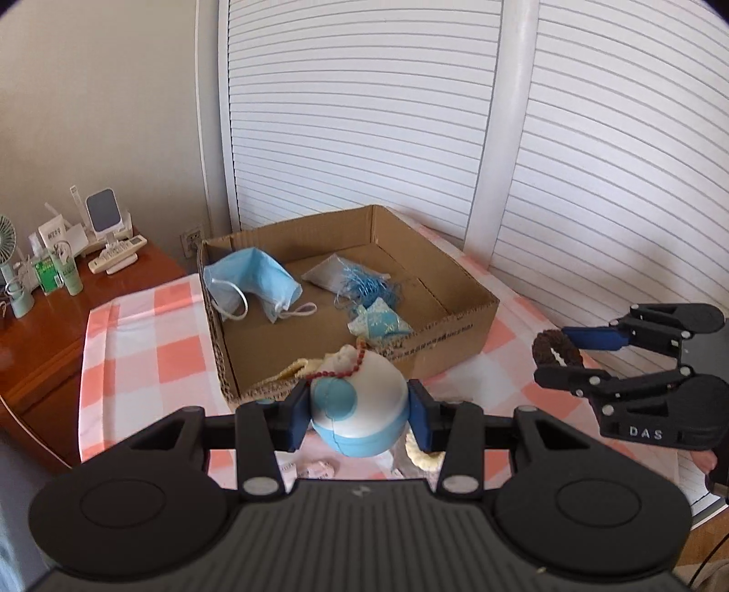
Question: If the camera turned away from the brown scrunchie by mistake, from which edge of the view would the brown scrunchie leave, right or left?
Answer: Right.

Question: Loading items starting from the right side of the image, is the brown scrunchie loaded after or before the white-and-blue plush toy?
Answer: Before.

